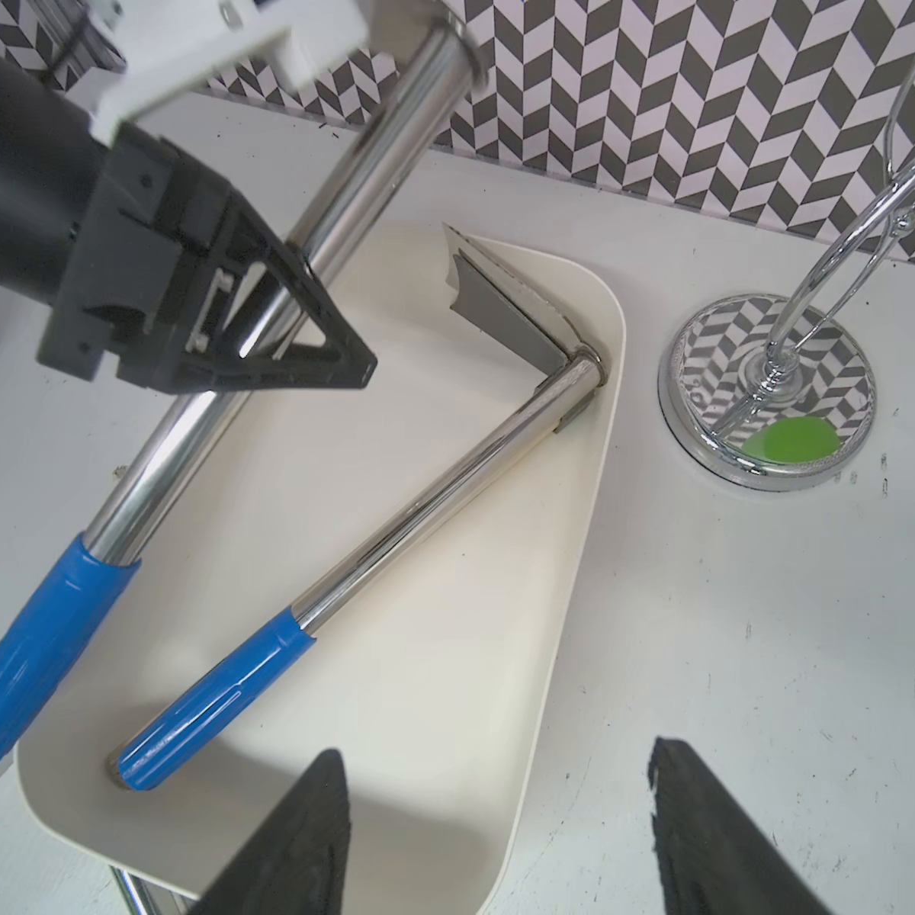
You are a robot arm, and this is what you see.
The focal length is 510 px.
What's the remaining forward stroke to the chrome stand at (763, 367) in millimetres? A rough figure will do. Reply in plain English.
Roughly 308 millimetres.
Relative to my fingertips, how far to the side is the chrome stand at (763, 367) in millimetres? A rough figure will do. Reply in plain English.
Best guess: 222 millimetres to the right.
